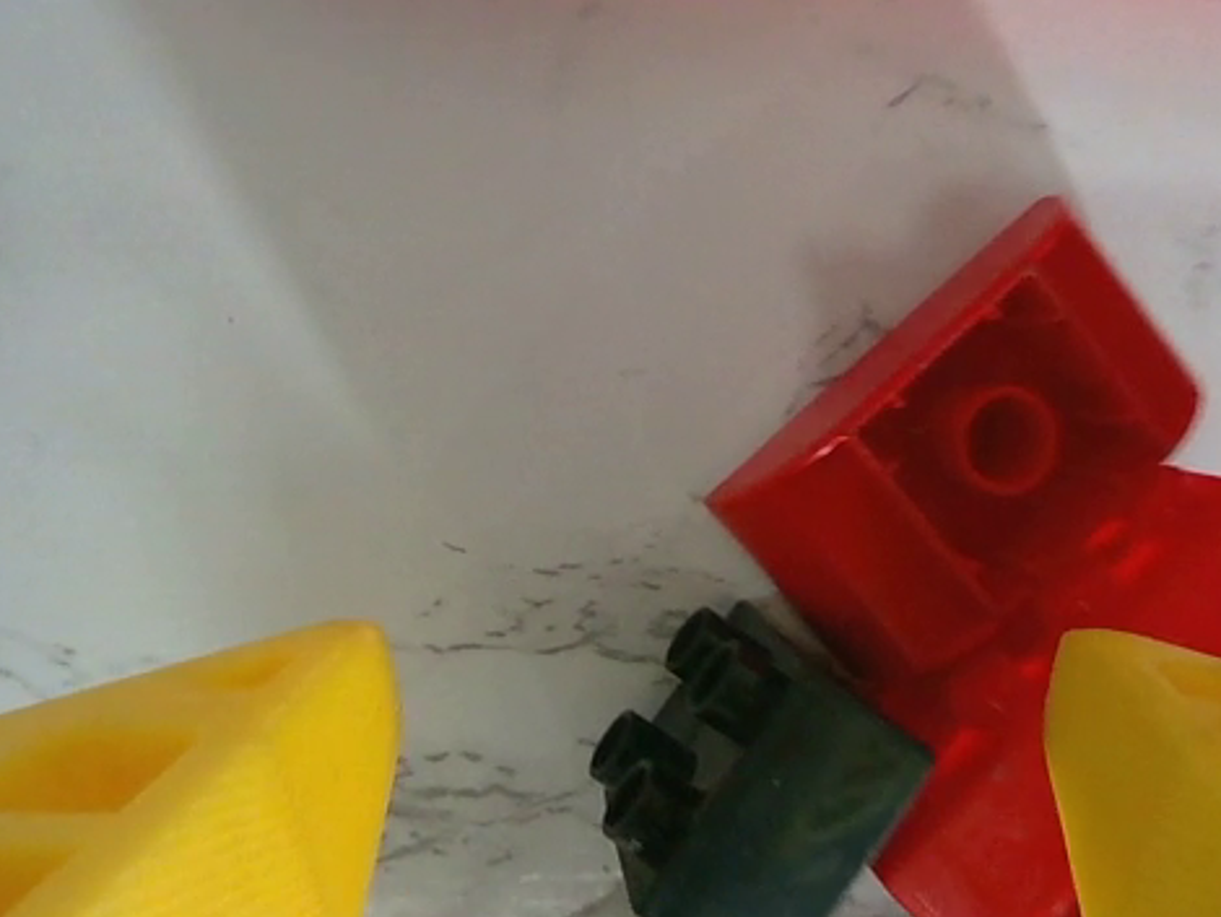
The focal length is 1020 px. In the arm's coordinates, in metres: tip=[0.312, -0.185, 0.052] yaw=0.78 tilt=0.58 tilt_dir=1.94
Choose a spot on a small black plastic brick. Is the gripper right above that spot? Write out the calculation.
Small black plastic brick: at (770, 822)
Spot straight below the gripper: (647, 586)
Error right in the picture ≈ 0.007 m
Error up in the picture ≈ -0.018 m
Picture right, in the arm's axes = (cos(yaw), sin(yaw)) = (cos(0.78), sin(0.78)) = (0.711, 0.703)
Picture up, in the arm's axes = (-sin(yaw), cos(yaw)) = (-0.703, 0.711)
Move = error right × picture right + error up × picture up = 0.007 × (0.711, 0.703) + (-0.018) × (-0.703, 0.711) = (0.018, -0.008) m
New position = tip + move = (0.312, -0.185) + (0.018, -0.008) = (0.330, -0.193) m
Length of the move = √(0.018² + (-0.008)²) = 0.01970 m
Lined up (within 0.02 m)? 0.01970 < 0.02, so yes
